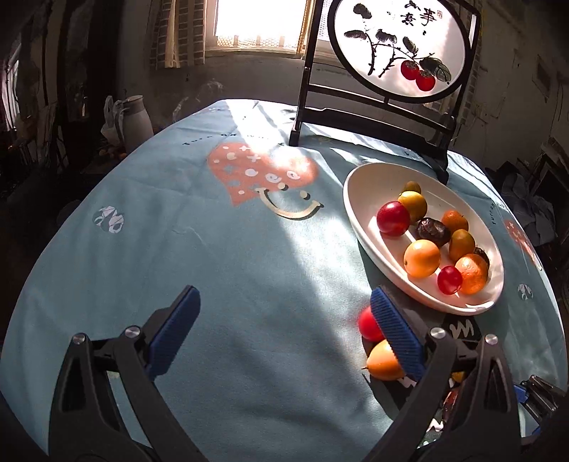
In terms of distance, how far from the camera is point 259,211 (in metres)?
0.234

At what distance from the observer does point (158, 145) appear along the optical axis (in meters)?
0.301

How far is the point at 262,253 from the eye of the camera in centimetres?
19.8

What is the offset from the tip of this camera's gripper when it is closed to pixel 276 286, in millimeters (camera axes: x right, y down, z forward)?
(-7, 16, 46)

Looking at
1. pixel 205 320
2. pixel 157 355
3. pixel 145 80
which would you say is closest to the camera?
pixel 157 355

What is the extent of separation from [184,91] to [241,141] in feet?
3.037

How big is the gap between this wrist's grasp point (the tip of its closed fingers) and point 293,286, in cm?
5.2

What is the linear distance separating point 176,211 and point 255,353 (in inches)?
6.35

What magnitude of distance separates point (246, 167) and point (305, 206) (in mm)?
98

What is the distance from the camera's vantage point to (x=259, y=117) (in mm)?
462

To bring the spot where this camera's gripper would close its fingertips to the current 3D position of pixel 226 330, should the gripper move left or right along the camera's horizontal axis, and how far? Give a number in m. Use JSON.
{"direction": "left", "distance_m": 0.043}

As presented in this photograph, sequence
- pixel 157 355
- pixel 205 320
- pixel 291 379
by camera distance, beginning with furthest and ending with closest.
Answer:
1. pixel 205 320
2. pixel 291 379
3. pixel 157 355

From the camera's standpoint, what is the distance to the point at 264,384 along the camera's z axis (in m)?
0.120

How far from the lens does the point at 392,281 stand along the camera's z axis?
173mm

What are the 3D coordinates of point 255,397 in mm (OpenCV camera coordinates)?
(-20, 116, 113)

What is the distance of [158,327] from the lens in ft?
0.234

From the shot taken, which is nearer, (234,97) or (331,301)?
(331,301)

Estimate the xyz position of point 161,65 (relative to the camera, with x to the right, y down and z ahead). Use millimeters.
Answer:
(-530, -688, 637)

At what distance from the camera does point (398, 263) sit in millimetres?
204

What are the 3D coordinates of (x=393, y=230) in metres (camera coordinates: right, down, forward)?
(0.117, 0.005, 0.216)

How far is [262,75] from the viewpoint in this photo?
0.847 m

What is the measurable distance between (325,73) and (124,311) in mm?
1083

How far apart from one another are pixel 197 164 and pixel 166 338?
0.250 metres

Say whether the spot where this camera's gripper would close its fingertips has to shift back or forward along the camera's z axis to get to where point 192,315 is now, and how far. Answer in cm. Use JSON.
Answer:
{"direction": "back", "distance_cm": 3.1}

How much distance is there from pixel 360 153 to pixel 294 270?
291mm

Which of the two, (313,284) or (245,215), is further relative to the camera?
(245,215)

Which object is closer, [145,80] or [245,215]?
[245,215]
